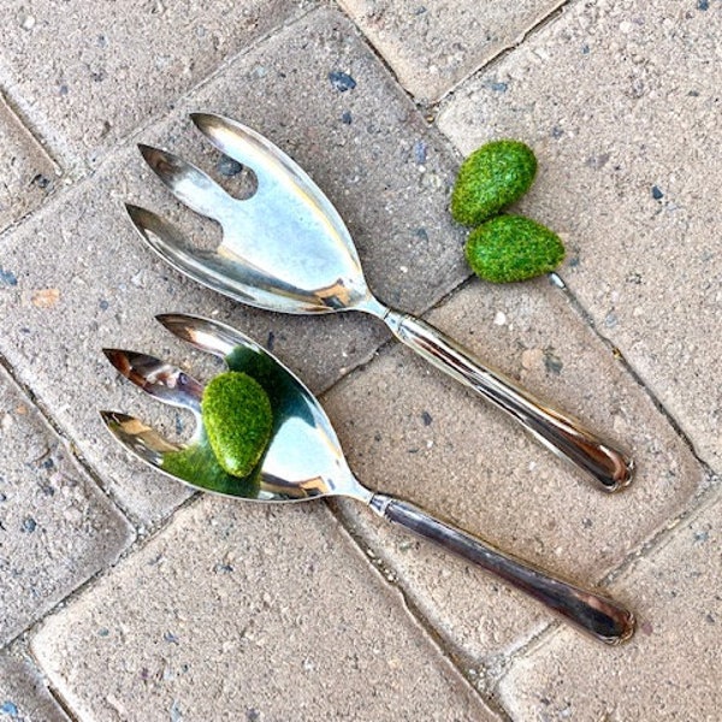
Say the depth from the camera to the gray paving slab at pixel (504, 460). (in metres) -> 0.684 metres.
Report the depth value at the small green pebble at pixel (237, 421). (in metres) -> 0.649 metres, roughly.
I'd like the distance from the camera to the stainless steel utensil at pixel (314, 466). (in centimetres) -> Close to 66.5 centimetres.
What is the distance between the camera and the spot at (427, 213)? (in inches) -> 27.4 inches or so.
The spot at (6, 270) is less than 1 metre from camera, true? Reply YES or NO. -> YES.
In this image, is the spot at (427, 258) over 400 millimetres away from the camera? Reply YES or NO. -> YES.
